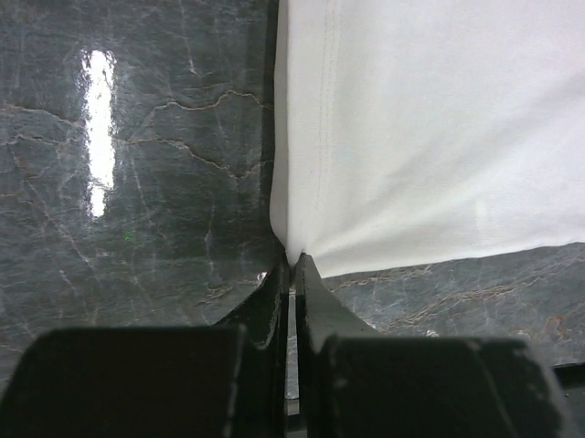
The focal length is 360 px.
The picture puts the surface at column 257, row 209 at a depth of 14 cm.
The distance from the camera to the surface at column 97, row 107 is 11 cm.
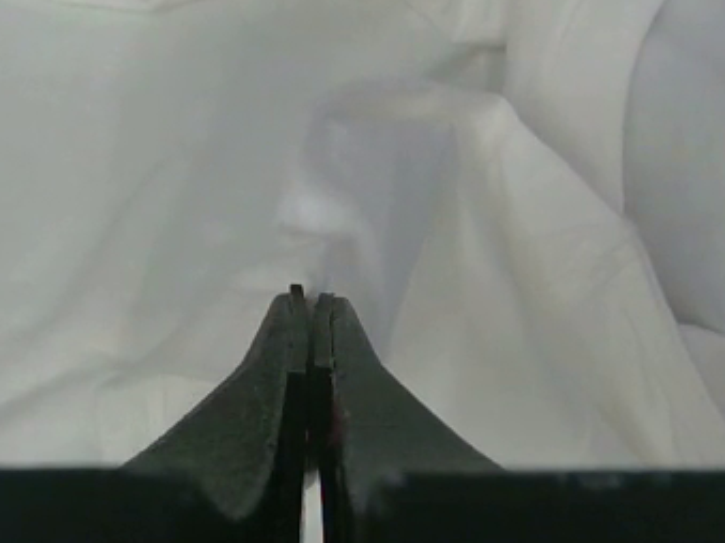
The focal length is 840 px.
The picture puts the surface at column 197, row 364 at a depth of 30 cm.
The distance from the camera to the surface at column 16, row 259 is 30 cm.
